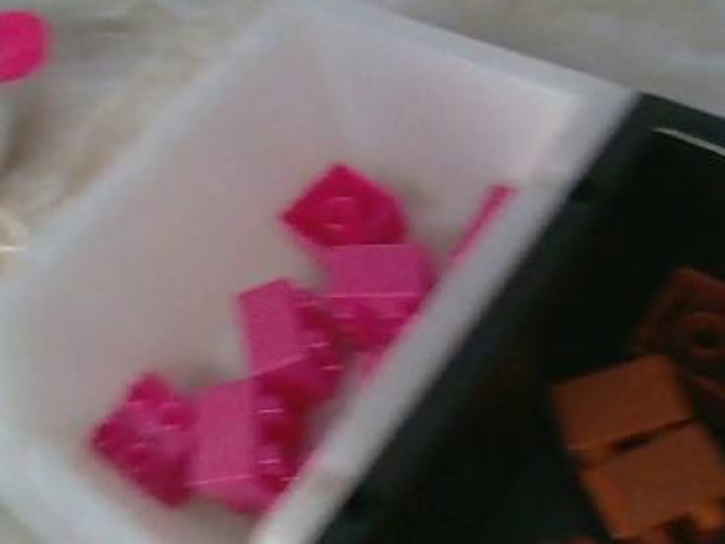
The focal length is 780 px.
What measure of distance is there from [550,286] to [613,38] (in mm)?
182

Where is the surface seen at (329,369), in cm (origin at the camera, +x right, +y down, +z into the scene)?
(-1.0, 3.1, 24.7)

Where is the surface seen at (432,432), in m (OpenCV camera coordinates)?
(0.015, 0.034, 0.161)

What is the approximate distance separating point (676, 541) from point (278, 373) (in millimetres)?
121

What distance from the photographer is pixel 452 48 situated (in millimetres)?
223

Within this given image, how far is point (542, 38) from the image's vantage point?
32.6 cm

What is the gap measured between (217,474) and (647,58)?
22.6cm

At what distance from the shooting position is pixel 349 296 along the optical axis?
239 mm

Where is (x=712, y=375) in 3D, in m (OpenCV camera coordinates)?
(0.096, 0.028, 0.205)

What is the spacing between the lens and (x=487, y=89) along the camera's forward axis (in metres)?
0.220

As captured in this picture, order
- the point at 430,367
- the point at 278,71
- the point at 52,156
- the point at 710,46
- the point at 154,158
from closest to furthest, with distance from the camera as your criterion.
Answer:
the point at 430,367 < the point at 154,158 < the point at 278,71 < the point at 710,46 < the point at 52,156

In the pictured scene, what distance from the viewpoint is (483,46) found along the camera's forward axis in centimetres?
22.0

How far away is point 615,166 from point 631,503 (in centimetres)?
8.2

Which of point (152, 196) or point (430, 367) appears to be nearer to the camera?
point (430, 367)

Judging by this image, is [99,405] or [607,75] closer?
[99,405]

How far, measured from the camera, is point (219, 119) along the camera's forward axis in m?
0.246

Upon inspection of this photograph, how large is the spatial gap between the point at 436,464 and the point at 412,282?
0.268 feet

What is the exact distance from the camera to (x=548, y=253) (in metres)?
0.177

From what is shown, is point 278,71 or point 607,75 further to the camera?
point 607,75

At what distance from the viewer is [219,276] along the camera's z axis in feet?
0.886

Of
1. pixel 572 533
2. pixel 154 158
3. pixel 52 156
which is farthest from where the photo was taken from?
pixel 52 156

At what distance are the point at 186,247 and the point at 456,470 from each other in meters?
0.124

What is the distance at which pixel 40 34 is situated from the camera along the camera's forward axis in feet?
1.153
